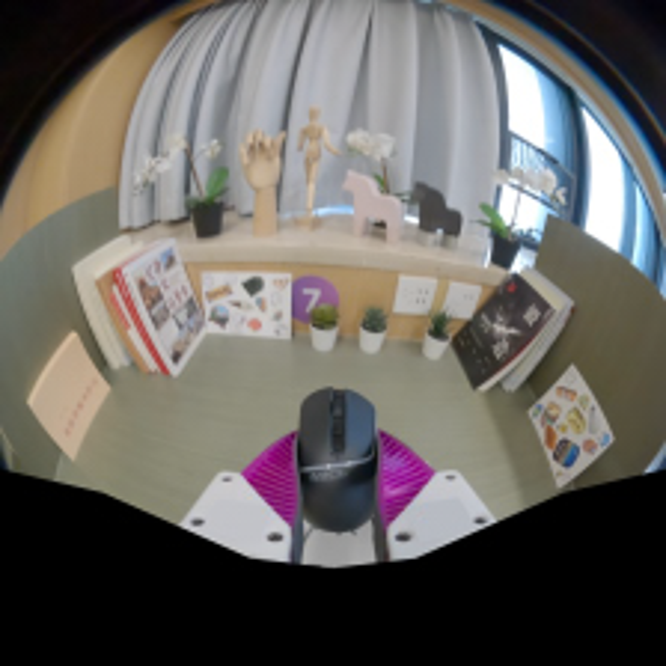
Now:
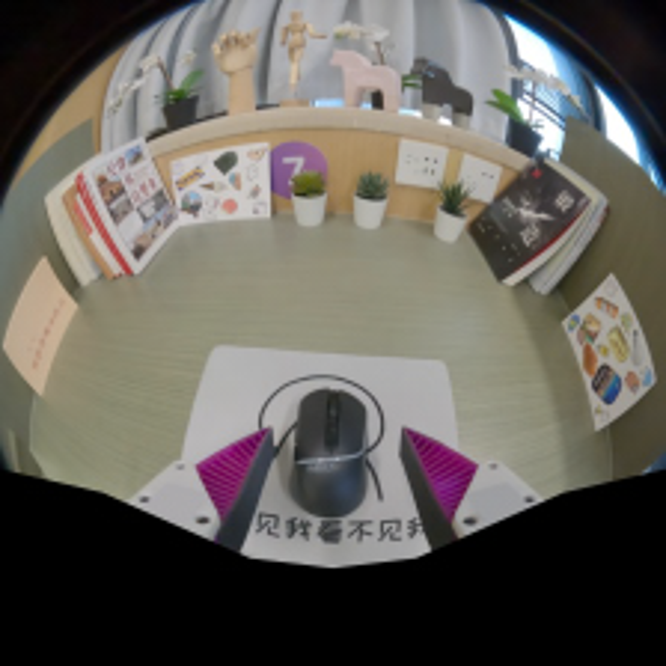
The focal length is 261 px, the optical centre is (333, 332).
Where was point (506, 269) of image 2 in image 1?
[481, 377]
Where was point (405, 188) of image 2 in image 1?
[401, 316]
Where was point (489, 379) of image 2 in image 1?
[462, 468]
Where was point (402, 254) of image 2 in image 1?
[398, 375]
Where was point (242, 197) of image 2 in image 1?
[266, 319]
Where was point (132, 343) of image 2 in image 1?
[182, 441]
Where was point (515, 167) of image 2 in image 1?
[493, 284]
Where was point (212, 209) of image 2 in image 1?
[238, 324]
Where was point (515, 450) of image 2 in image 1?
hidden
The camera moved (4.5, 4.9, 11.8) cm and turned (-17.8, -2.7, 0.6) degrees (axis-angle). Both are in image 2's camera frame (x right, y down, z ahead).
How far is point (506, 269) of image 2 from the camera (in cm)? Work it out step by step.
Same point in image 1: (481, 377)
Lens distortion: too large to triangulate
Depth ≈ 34.7 cm
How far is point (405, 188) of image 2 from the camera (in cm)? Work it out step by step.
Same point in image 1: (401, 316)
Lens distortion: too large to triangulate
Depth ≈ 40.6 cm
